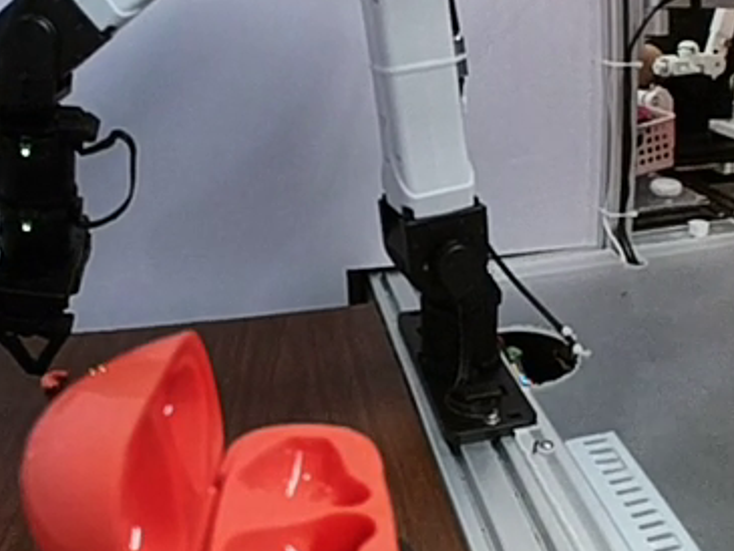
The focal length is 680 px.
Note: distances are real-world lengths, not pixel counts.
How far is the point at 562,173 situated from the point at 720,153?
60.1 cm

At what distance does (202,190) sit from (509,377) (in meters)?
0.369

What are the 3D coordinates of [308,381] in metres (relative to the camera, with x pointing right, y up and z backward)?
(-0.048, -0.088, -0.558)

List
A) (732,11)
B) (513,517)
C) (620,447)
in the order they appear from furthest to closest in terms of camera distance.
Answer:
(732,11) → (620,447) → (513,517)

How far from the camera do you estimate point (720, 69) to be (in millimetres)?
1119

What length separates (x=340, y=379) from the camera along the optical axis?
1.837 feet

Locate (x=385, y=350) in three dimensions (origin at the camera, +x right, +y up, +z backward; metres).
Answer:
(0.016, -0.067, -0.599)

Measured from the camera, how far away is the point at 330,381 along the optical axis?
557 mm

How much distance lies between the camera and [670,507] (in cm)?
38.2

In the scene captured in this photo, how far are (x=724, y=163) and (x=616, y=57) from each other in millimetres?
610

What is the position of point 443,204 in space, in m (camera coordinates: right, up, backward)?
(0.053, 0.049, -0.467)

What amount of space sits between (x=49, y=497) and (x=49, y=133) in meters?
0.371

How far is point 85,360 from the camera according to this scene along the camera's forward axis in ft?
1.971

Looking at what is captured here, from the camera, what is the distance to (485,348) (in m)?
0.507

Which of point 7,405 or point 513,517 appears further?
point 7,405

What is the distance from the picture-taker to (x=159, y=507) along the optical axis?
68mm

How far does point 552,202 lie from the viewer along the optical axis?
75.1 cm

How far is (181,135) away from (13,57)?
1.065 ft

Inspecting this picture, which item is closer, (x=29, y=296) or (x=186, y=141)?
(x=29, y=296)

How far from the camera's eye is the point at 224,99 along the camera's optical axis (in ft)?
2.152

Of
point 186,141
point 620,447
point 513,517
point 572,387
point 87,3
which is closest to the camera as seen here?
point 87,3

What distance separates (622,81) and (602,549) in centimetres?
51.0

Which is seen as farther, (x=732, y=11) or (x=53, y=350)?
(x=732, y=11)
